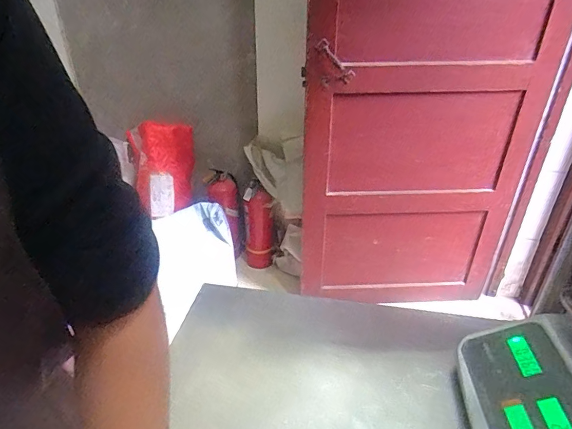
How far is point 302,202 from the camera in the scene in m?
1.614

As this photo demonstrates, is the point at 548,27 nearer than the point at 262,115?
Yes

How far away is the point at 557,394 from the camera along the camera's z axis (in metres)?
0.421

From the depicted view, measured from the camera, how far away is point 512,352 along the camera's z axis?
478 millimetres

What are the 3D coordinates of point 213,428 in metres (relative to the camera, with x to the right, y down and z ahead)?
(-0.082, 0.244, 0.461)

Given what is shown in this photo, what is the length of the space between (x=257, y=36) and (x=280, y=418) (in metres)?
1.356

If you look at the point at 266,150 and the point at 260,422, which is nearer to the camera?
the point at 260,422

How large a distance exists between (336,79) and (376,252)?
2.277 feet

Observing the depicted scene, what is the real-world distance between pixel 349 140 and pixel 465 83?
387 millimetres

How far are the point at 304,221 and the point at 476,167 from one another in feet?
2.154

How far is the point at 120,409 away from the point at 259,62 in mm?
1437

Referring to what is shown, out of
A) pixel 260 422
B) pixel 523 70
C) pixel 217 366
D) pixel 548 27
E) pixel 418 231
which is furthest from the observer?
pixel 418 231

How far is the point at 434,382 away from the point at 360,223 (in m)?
1.032

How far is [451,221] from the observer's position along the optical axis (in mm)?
1505

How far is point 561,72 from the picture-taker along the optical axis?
1.071 m

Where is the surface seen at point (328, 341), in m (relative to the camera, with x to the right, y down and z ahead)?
(0.063, 0.186, 0.591)

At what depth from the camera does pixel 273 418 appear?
47.8 cm

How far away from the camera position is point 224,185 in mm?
1828

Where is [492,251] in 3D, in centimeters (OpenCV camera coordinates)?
(77.2, 13.7, 151.6)

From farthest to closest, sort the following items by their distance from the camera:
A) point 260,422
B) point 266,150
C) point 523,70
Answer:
1. point 266,150
2. point 523,70
3. point 260,422

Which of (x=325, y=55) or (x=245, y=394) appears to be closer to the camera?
(x=245, y=394)

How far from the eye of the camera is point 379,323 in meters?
0.601

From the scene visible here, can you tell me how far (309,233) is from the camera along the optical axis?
1659mm
